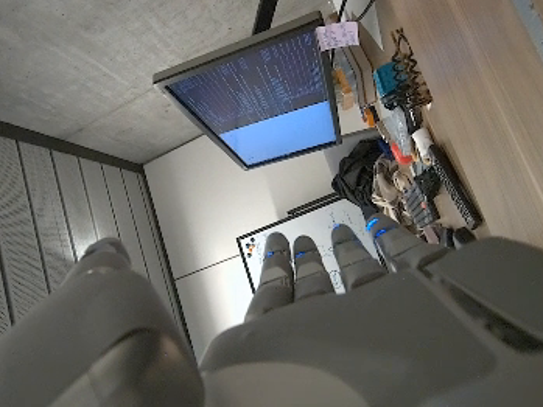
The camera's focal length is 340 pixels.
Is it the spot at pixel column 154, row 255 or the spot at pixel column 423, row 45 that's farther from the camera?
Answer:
the spot at pixel column 154, row 255
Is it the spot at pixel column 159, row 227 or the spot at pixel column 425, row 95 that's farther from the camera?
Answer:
the spot at pixel column 159, row 227
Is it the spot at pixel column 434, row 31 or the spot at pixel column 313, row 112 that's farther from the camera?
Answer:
the spot at pixel column 313, row 112
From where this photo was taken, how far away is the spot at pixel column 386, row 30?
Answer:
82 cm
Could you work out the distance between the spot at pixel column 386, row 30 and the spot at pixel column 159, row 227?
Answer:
223 cm
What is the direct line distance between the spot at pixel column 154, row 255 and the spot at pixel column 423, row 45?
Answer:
231 cm
